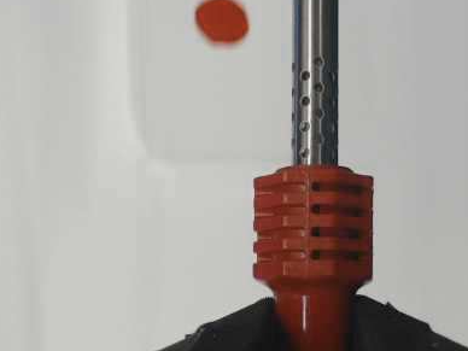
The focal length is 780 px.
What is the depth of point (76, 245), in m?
0.30
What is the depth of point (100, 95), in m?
0.29
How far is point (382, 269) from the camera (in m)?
0.32
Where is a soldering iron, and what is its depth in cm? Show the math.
Position in the image: (310, 347)
Endpoints: (253, 263), (370, 263)
Size in pixels = 370 - 253 = 117 px
Physical size ≈ 2.3 cm
Distance = focal length · physical size / size in pixels = 780 · 2.3 / 117 = 15.3 cm
